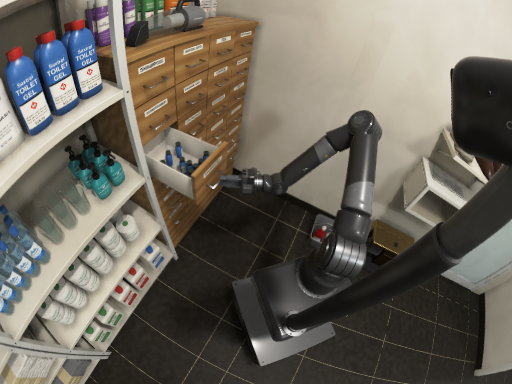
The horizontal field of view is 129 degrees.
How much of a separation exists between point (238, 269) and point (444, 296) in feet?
6.769

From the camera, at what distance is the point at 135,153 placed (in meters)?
0.724

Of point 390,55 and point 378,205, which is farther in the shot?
point 378,205

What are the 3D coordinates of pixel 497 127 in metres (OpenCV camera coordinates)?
(0.130, -0.035, 0.068)

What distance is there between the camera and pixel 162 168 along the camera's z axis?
0.815m

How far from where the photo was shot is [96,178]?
2.156 feet

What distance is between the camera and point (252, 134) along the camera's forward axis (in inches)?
65.60

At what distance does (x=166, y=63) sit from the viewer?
0.668 meters

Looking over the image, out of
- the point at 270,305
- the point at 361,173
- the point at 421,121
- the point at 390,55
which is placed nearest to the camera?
the point at 361,173

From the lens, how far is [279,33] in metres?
1.058

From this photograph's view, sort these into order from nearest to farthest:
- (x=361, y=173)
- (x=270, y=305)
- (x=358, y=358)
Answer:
(x=361, y=173)
(x=270, y=305)
(x=358, y=358)

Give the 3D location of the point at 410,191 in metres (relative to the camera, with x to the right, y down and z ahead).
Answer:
(0.934, -0.003, 1.151)

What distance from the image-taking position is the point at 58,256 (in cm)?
54.8

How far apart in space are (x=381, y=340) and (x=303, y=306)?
4.137 ft

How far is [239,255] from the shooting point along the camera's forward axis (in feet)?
5.266

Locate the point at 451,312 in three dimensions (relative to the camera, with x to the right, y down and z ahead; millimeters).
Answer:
(1941, 1197, 1422)

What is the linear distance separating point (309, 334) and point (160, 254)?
98.1 centimetres

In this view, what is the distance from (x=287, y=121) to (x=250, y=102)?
0.945 feet

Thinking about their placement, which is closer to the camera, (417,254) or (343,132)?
(417,254)

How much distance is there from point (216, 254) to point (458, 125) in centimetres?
161.9

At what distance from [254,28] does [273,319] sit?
4.596ft

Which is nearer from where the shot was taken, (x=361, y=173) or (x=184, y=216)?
(x=361, y=173)

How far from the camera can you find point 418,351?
3.947 feet
